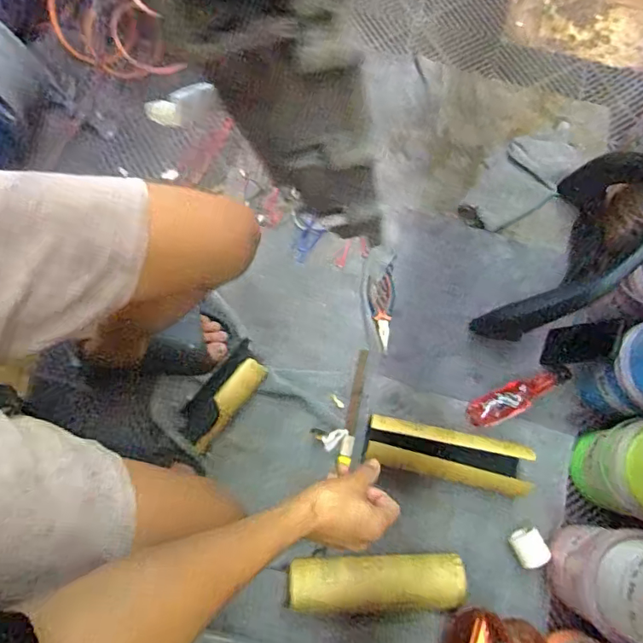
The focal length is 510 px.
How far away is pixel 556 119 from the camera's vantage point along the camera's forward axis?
3.554ft

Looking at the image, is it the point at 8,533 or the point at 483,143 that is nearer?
the point at 8,533

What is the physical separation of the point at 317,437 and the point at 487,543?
355mm

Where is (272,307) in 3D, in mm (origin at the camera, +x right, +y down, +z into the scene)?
(-94, -27, 976)

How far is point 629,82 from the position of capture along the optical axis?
1130 millimetres

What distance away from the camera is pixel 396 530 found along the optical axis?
0.890 m

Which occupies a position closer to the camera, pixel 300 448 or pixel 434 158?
pixel 300 448

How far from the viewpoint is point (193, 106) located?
3.490 feet

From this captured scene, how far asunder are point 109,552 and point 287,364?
1.827ft

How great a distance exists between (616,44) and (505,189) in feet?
1.639

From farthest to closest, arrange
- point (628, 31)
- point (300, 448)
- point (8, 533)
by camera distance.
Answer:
point (628, 31) → point (300, 448) → point (8, 533)

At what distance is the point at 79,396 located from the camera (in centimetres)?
91.3

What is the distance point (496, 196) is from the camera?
1.043 meters

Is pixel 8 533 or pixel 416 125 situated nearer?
pixel 8 533

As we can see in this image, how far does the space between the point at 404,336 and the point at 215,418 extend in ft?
1.289

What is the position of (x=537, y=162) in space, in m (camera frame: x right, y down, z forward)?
(0.439, -0.323, 1.032)

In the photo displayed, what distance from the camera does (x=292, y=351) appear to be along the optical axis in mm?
960

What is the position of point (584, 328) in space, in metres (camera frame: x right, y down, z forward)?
(0.467, 0.013, 0.902)

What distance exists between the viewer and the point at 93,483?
0.457m

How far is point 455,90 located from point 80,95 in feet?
2.640

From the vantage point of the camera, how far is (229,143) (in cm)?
109.5

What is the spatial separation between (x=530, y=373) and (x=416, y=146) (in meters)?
0.521

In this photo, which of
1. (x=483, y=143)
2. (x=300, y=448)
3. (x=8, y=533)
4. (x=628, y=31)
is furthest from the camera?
(x=628, y=31)
